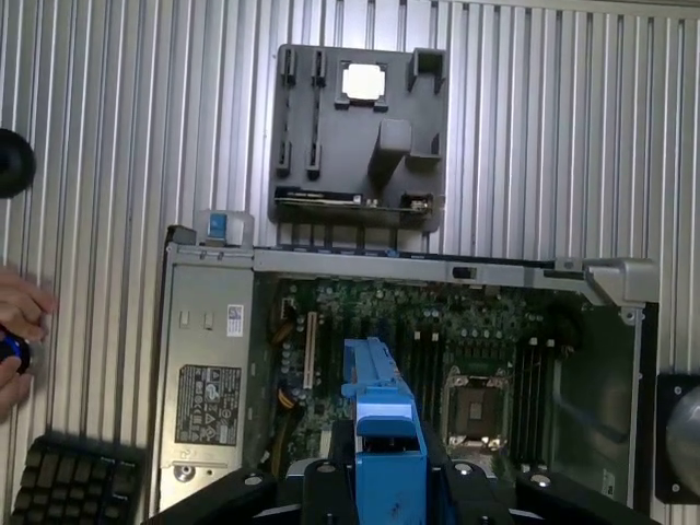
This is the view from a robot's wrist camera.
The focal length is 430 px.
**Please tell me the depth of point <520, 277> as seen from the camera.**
The depth is 35.6 cm.

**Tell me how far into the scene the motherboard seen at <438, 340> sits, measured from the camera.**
It's about 50.1 cm away.

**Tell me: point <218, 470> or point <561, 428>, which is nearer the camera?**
Point <218, 470>, I think.

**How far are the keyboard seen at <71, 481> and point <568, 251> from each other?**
Around 63.8 cm.

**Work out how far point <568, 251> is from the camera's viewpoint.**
About 53.0 cm from the camera.

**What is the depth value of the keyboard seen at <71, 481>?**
47.3 cm, roughly.

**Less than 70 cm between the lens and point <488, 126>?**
Yes.

